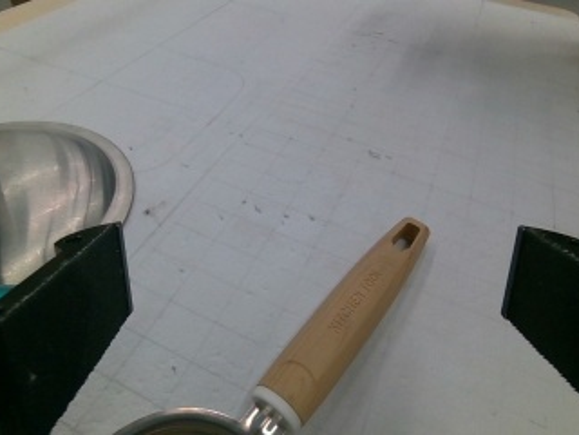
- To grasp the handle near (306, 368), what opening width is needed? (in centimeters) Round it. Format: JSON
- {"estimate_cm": 2}
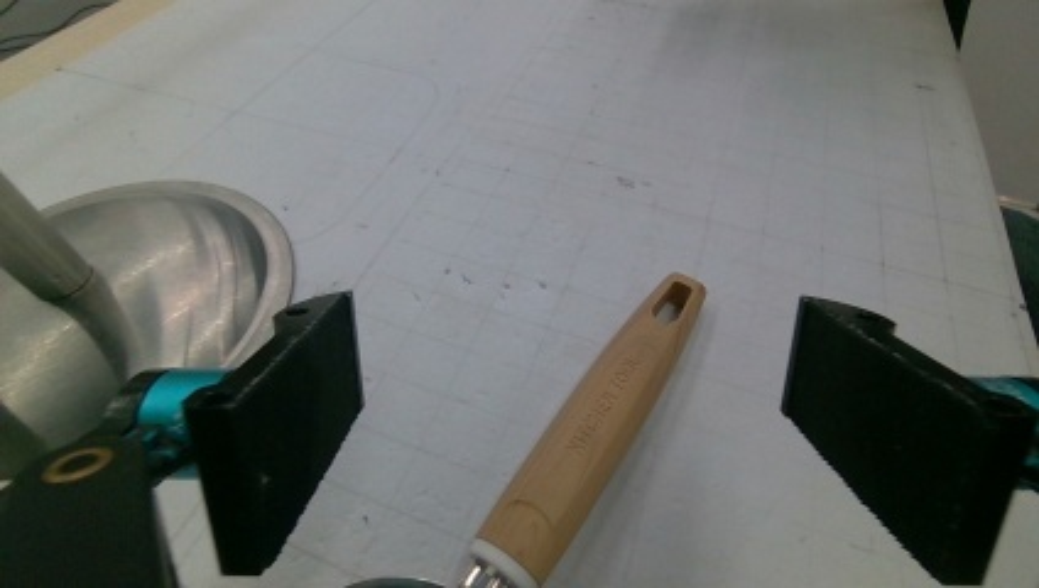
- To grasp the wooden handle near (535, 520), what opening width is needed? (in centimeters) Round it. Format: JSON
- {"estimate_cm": 2}
